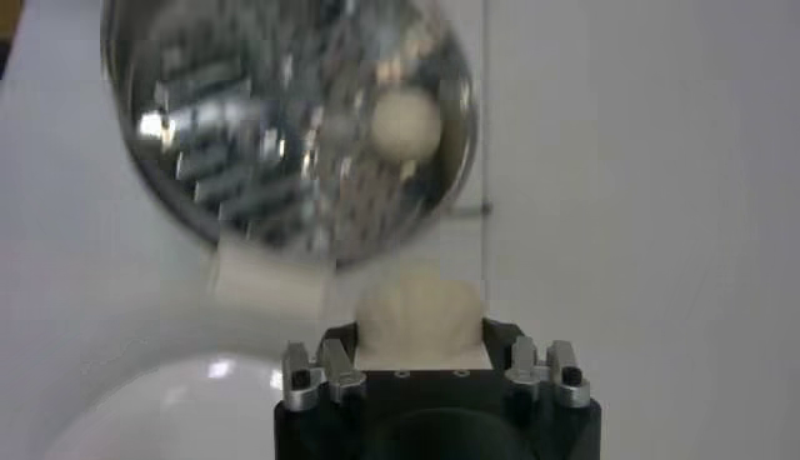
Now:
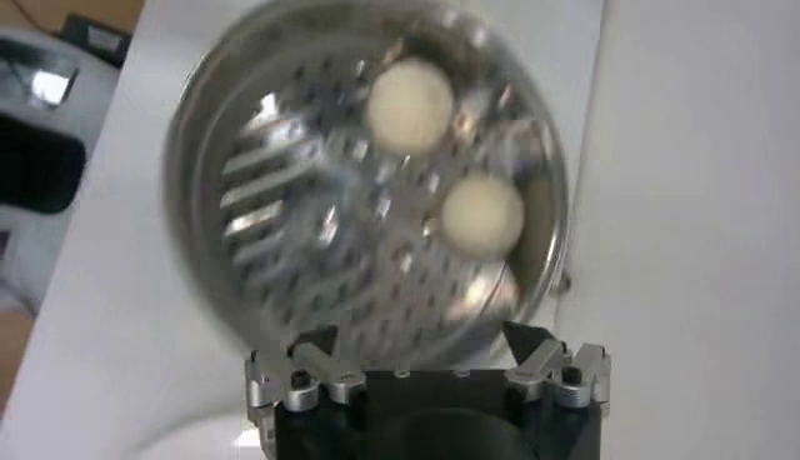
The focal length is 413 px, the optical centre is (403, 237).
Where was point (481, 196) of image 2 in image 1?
[404, 103]
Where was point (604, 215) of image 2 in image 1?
[510, 148]
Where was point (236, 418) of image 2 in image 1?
[190, 358]
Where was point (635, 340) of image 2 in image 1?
[551, 250]
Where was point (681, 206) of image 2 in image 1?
[571, 133]
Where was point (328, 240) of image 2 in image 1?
[268, 149]
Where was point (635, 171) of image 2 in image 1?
[530, 107]
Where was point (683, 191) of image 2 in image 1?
[570, 120]
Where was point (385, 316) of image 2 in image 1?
[331, 217]
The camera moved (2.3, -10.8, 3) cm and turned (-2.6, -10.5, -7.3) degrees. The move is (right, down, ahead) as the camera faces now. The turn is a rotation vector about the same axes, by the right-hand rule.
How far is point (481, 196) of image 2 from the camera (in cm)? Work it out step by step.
Same point in image 1: (404, 103)
Lens distortion: small
With the camera's turn undone = (404, 103) rotated by (2.6, 10.5, 7.3) degrees = (500, 85)
Disparity in y = 85 - 196 = -111 px
Pixels from centre = 85 - 237 = -152 px
Depth = (focal length × move down - pixels from centre × move ahead) / disparity = (413 × (-10.8) - (-152) × 3) / (-111) = (-4460.4 - (-456)) / (-111) = -4004.4 / (-111) = 36.1 cm
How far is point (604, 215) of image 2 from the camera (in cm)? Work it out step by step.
Same point in image 1: (510, 148)
Lens distortion: small
With the camera's turn undone = (510, 148) rotated by (2.6, 10.5, 7.3) degrees = (610, 142)
Disparity in y = 142 - 215 = -73 px
Pixels from centre = 142 - 237 = -95 px
Depth = (focal length × move down - pixels from centre × move ahead) / disparity = (413 × (-10.8) - (-95) × 3) / (-73) = (-4460.4 - (-285)) / (-73) = -4175.4 / (-73) = 57.2 cm
